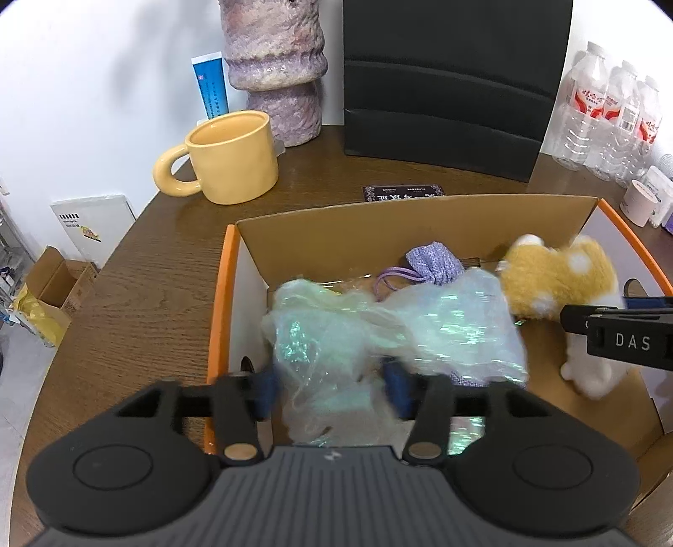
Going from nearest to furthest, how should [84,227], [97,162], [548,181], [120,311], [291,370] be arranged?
[291,370], [120,311], [548,181], [97,162], [84,227]

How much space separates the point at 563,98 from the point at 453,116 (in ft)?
0.801

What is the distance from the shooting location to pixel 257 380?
96 mm

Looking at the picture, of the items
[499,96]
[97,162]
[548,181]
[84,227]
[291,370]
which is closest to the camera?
[291,370]

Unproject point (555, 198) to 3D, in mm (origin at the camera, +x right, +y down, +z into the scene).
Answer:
(189, -71, 213)

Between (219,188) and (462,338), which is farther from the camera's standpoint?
(219,188)

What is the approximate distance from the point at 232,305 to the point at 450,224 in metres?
0.163

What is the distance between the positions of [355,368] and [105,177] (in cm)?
82.3

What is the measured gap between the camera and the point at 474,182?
0.347 meters

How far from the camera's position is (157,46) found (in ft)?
1.224

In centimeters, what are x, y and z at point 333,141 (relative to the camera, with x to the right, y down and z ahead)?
(-0.1, -20.1, 41.8)

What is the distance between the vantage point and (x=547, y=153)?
41.6 cm

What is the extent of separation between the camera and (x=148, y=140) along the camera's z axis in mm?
533

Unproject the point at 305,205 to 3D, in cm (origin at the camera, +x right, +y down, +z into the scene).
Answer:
(-3.0, -8.1, 32.3)

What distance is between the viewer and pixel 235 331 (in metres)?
0.161

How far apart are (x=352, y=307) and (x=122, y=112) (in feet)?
2.196

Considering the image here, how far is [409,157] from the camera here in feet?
1.215

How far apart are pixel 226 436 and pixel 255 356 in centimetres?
12.3

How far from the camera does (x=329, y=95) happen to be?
1.379 feet

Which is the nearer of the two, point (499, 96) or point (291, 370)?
point (291, 370)

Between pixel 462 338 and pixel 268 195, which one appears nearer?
pixel 462 338

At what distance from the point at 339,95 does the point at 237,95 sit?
0.504 ft

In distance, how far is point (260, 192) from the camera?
0.334m
